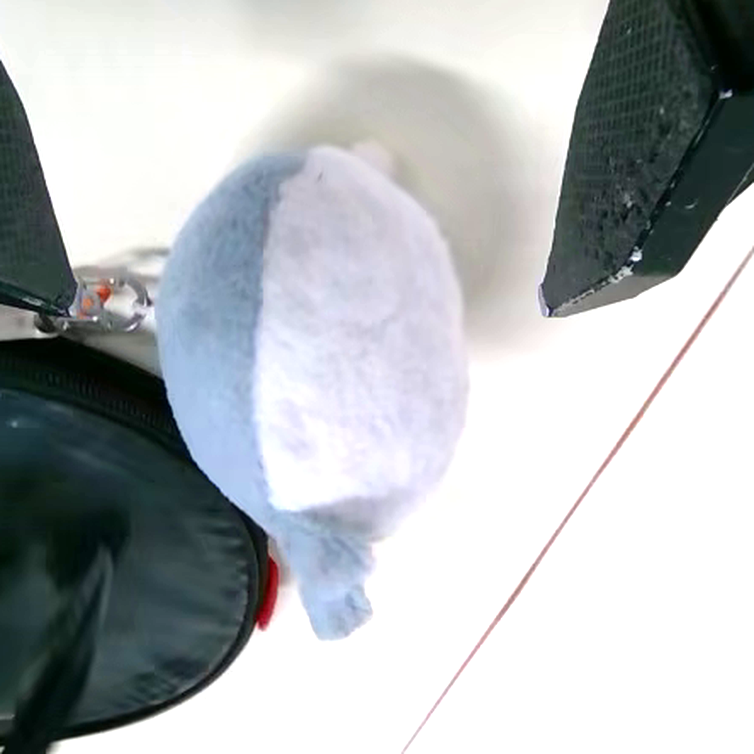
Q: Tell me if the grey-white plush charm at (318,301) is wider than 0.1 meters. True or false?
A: False.
